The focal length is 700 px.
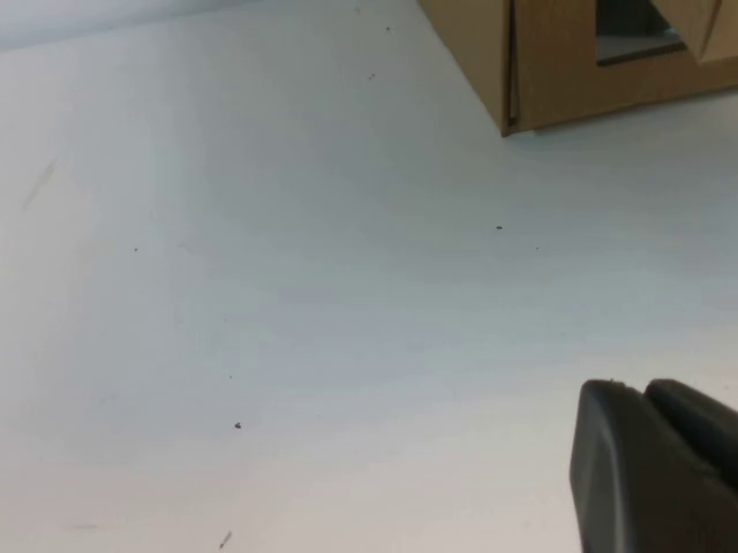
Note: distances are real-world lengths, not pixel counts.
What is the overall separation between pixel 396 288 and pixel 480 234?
57 mm

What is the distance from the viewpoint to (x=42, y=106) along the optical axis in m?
0.554

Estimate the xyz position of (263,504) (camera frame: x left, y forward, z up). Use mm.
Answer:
(36, 259, -81)

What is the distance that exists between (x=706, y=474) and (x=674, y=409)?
18mm

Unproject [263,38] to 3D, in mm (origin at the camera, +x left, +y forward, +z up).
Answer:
(84, 602, 212)

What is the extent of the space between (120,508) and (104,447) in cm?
3.2

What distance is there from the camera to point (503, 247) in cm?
35.0

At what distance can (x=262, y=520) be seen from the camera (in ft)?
0.835

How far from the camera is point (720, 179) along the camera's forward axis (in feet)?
1.207

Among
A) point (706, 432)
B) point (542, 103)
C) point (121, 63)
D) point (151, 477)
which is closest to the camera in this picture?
point (706, 432)

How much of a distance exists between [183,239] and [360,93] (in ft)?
0.600

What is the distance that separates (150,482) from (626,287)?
0.720 ft

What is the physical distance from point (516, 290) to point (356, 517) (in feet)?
0.435

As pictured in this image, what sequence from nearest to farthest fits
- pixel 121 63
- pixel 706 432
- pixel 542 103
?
1. pixel 706 432
2. pixel 542 103
3. pixel 121 63

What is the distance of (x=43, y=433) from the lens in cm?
30.0

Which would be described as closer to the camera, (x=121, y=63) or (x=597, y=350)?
(x=597, y=350)

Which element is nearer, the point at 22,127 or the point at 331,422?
the point at 331,422

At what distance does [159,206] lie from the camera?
0.421 m

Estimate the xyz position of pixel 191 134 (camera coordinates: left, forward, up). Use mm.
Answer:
(117, 486, 105)

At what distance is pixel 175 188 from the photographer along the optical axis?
1.428 feet

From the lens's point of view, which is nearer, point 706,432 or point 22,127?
point 706,432

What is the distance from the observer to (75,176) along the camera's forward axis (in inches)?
18.19

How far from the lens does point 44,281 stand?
380 mm
